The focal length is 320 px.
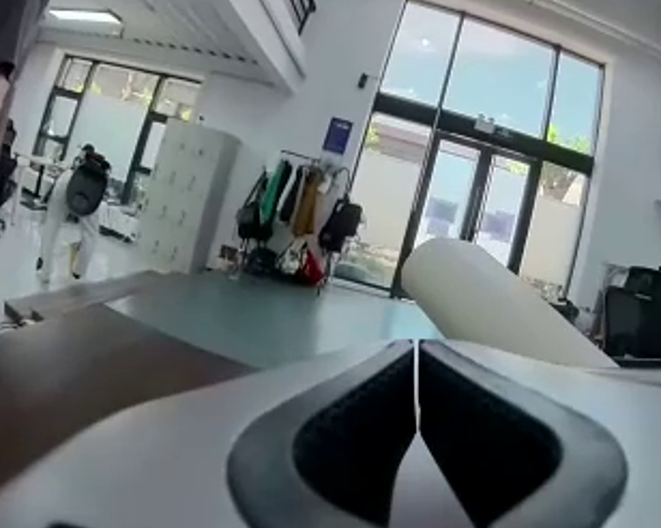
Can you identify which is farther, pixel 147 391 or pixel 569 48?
pixel 569 48

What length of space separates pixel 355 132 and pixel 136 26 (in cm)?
338.3

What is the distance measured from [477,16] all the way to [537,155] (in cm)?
247.6

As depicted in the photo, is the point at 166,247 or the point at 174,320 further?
the point at 166,247

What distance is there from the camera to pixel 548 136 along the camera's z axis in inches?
150.33

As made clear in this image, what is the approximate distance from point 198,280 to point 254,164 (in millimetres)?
1663

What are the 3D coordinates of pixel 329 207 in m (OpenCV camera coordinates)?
(-0.026, -0.704, 4.076)

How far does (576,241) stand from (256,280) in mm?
4605

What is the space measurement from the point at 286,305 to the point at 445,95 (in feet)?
11.618

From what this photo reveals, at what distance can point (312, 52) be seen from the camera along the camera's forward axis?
395.5 centimetres

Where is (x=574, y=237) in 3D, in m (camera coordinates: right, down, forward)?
(3.645, -0.244, 4.036)

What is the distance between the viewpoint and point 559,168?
3.885 metres

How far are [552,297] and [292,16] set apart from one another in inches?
216.65

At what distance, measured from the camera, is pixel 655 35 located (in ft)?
8.593

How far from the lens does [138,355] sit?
58.0 centimetres

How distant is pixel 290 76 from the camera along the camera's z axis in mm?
3709

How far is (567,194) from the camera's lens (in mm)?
3937

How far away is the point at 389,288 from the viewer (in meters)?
4.591

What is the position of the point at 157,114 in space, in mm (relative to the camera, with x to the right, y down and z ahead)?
(-2806, -2148, 4647)

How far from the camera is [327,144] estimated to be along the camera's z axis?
13.510 ft

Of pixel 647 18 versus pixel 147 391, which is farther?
pixel 647 18
